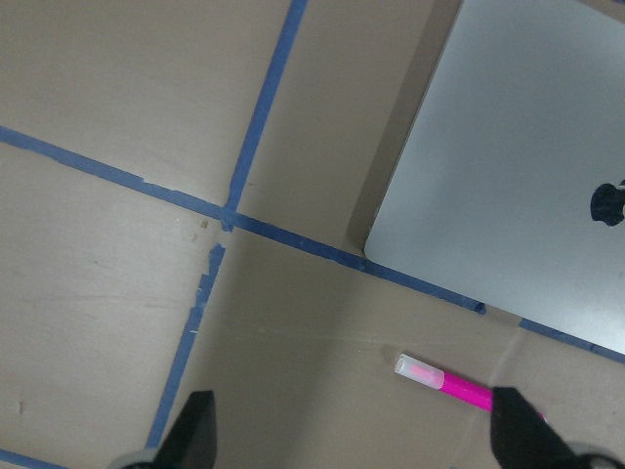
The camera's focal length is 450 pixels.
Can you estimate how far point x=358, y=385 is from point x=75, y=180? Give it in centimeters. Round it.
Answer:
About 26 cm
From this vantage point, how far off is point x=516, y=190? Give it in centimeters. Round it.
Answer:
About 33 cm
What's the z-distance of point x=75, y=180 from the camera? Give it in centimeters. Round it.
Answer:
About 32 cm
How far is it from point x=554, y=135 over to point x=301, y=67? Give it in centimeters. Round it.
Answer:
About 18 cm
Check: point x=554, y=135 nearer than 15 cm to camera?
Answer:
No
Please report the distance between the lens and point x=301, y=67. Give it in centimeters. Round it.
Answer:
About 31 cm
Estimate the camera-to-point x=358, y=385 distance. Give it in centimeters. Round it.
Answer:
About 36 cm
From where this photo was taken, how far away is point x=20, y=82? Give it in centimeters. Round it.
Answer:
About 30 cm
